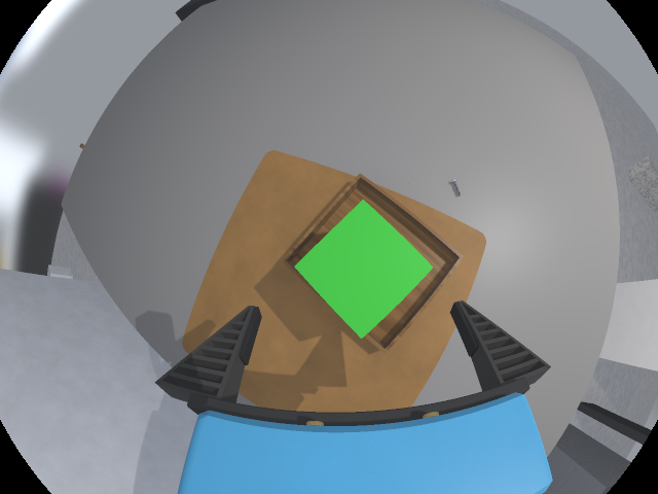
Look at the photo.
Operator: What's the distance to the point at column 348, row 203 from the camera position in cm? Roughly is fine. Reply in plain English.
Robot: Around 21 cm.
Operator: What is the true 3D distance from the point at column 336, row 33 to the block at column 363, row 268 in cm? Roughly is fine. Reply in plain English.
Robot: My estimate is 40 cm.
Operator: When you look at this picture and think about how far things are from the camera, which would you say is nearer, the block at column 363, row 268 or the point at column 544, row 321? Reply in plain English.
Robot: The block at column 363, row 268 is in front.
